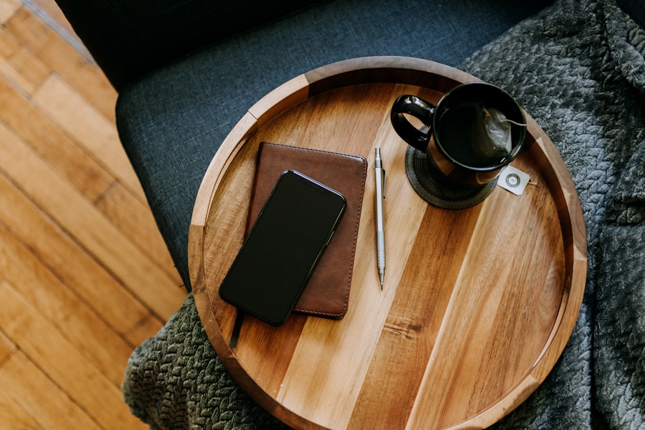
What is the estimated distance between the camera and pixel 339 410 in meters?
0.64

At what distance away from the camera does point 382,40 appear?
3.12 feet

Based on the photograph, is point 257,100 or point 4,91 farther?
point 4,91

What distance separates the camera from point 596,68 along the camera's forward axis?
0.87m

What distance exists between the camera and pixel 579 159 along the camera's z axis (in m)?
0.83

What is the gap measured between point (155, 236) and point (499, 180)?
0.89m

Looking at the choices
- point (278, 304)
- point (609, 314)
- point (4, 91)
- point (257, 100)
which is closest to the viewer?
point (278, 304)

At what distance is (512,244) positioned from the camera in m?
0.69

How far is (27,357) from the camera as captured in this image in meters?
1.15

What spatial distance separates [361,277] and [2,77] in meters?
1.23

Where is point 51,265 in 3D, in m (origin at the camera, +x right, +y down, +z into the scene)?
(-0.70, 0.13, 1.20)

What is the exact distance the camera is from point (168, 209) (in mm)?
877

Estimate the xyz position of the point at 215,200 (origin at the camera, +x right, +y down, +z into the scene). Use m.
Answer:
(-0.16, -0.02, 0.69)

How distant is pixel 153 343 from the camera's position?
80 centimetres

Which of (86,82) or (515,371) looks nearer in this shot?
(515,371)

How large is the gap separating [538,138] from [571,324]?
27 cm

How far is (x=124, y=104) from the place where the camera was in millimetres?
926

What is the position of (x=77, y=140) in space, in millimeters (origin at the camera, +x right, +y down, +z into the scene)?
(-673, -206, 1269)

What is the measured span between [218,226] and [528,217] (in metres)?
0.47

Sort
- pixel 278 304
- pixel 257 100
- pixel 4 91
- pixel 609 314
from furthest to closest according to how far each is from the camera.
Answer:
pixel 4 91 → pixel 257 100 → pixel 609 314 → pixel 278 304

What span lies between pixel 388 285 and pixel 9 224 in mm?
1071

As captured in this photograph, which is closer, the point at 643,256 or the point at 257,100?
the point at 643,256

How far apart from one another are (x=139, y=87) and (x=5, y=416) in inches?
34.4
